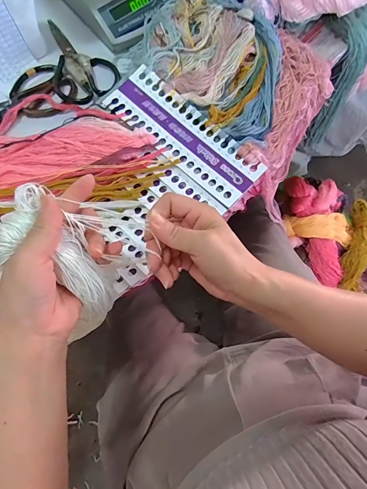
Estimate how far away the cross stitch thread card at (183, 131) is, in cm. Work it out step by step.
Opposite edges: (103, 98), (231, 207)
Physical size ≈ 23.8 cm
Size in pixels = √((231 - 103)² + (207 - 98)²) = 168 px
Focal length ≈ 320 px
Distance from the camera = focal length × physical size / size in pixels = 320 × 23.8 / 168 = 45.3 cm
